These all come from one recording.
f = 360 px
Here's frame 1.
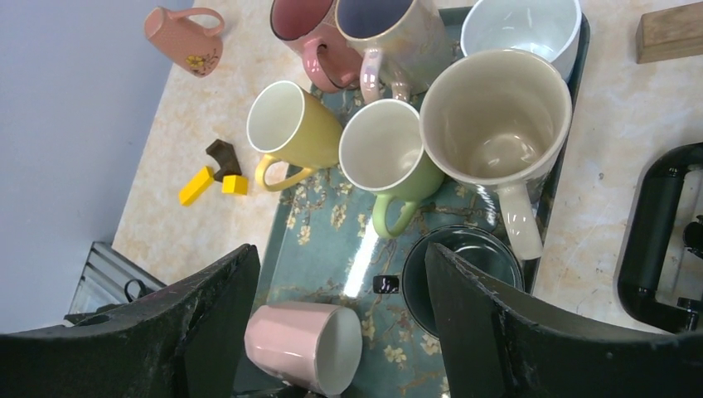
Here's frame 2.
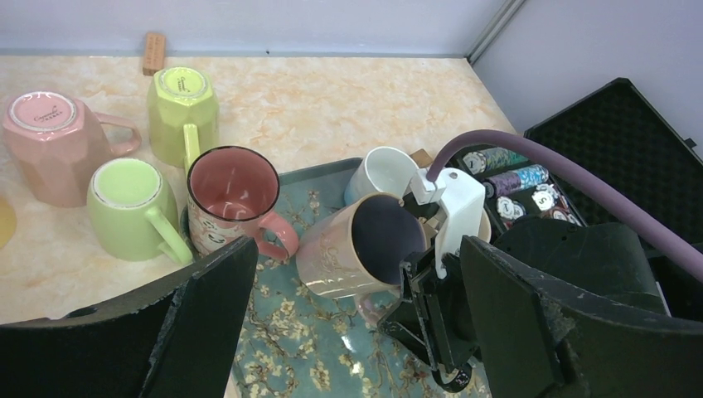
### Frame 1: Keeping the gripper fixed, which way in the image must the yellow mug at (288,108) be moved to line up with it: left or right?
Right

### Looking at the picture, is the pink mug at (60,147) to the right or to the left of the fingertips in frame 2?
Left

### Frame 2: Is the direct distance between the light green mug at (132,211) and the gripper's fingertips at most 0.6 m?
Yep

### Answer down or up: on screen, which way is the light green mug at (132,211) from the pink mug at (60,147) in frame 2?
Down

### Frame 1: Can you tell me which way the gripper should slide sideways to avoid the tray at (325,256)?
Right

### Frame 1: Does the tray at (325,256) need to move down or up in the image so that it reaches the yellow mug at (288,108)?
Up

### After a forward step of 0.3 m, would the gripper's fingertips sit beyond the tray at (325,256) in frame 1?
Yep

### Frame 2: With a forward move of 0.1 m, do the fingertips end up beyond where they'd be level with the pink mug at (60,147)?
Nope

